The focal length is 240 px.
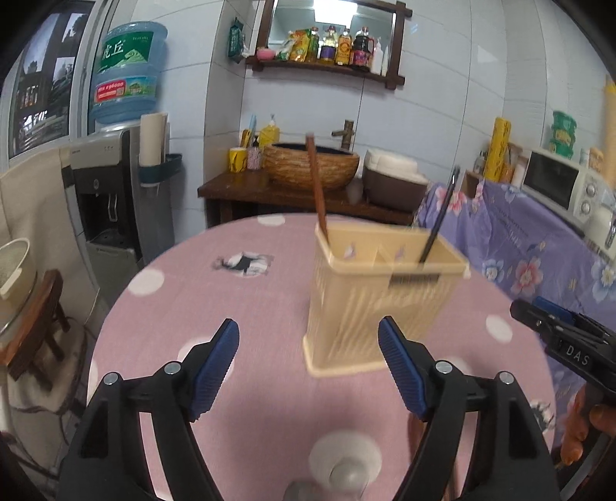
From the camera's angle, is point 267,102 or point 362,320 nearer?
point 362,320

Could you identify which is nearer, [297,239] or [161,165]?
[297,239]

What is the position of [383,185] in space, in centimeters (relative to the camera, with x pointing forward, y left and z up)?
(72.6, -24.6, 24.2)

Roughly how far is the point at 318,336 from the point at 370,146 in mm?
1122

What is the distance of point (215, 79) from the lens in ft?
2.13

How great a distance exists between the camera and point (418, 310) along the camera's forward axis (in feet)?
0.68

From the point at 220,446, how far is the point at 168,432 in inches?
7.01

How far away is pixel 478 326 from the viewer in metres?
0.33

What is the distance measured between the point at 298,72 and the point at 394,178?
2.469ft

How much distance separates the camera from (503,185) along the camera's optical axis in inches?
30.81

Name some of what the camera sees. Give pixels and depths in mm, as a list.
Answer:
- brown stick (316,189): 200 mm
- dark utensil (439,220): 230 mm
- pink dotted table (200,308): 307 mm
- cream holder (381,304): 189 mm

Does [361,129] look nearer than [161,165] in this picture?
No

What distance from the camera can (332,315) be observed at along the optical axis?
0.623ft

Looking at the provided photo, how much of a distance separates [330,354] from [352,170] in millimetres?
751

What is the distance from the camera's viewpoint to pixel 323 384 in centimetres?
23.7

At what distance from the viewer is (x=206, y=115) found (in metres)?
0.69

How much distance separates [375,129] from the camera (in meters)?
1.03

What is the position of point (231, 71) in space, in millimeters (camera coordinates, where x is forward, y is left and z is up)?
(739, 333, 807)
